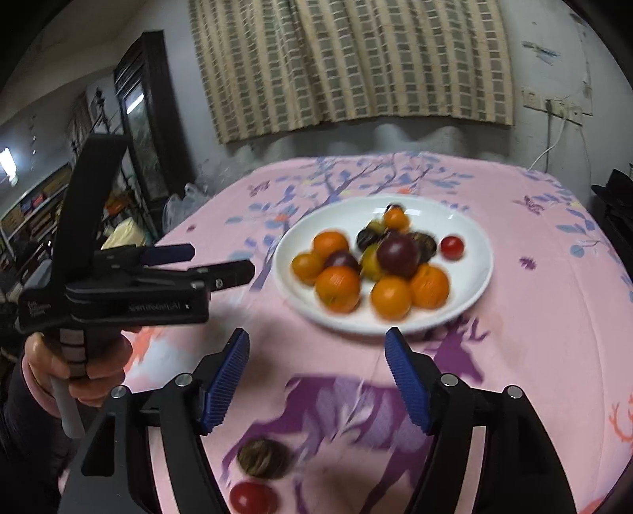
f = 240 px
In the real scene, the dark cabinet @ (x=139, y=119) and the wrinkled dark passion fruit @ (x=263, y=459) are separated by 187.4 centimeters, point to point.
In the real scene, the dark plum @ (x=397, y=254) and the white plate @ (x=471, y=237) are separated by 13.2 centimeters, point to point.
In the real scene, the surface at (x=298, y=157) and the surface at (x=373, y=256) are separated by 105.9 centimeters, point to point.
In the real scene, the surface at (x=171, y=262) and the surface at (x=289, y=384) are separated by 15.8 centimeters, point to point.
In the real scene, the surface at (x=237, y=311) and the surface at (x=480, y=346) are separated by 25.7 centimeters, point to point.
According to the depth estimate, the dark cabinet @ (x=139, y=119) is 106.0 centimeters from the camera.
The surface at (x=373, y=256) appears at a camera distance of 24.4 centimeters.
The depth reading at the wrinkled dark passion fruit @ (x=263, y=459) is 12.7 centimeters.
